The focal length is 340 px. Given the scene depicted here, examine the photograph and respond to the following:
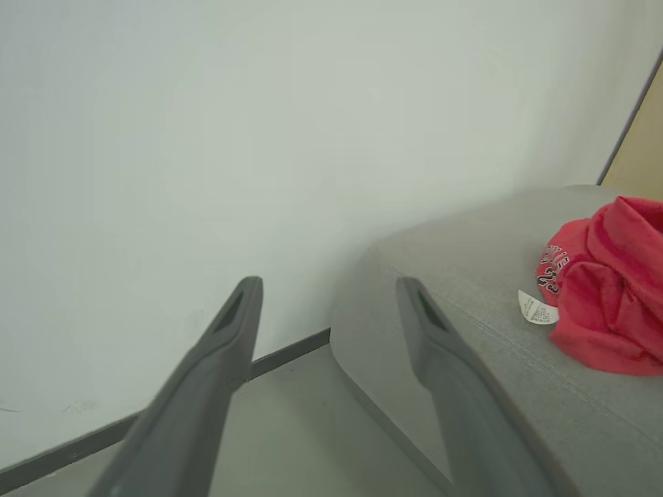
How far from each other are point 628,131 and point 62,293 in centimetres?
179.0

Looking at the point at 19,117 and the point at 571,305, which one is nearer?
the point at 19,117

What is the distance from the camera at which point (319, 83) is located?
0.439 meters

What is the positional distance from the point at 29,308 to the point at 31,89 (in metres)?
0.236

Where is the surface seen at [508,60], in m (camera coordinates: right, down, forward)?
(0.350, -0.372, 0.642)

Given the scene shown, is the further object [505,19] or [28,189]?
[505,19]

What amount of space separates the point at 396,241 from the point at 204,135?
1.001ft

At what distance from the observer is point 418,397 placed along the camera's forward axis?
44.3cm

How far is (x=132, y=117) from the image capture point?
338mm

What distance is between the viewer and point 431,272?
45.1cm

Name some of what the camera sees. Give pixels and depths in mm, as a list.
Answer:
- clothing (640, 310): 302 mm
- seat (584, 428): 307 mm

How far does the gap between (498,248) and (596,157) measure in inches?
46.99

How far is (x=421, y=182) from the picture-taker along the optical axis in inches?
26.93

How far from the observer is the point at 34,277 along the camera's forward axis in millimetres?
357

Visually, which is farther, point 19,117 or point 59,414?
point 59,414

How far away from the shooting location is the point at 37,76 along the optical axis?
0.914 ft

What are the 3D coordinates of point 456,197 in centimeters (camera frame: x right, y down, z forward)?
(29.8, -12.1, 79.4)

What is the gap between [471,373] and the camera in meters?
0.072
